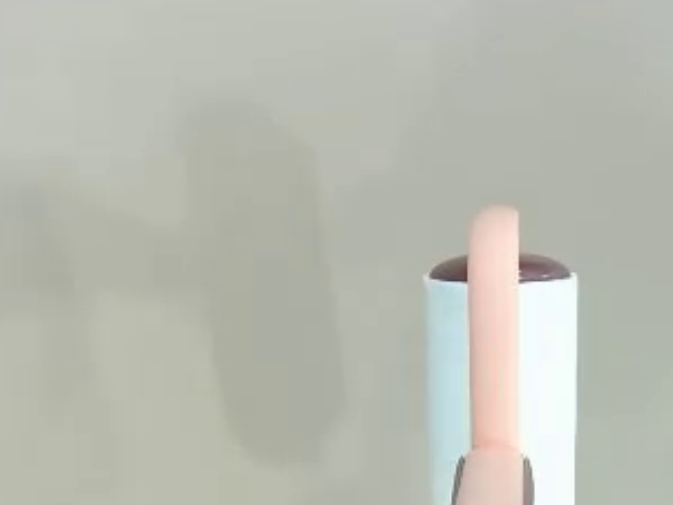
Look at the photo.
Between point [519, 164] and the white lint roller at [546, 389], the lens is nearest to the white lint roller at [546, 389].
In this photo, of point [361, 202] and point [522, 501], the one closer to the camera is point [522, 501].
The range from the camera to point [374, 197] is 15 inches.
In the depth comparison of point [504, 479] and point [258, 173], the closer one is point [504, 479].
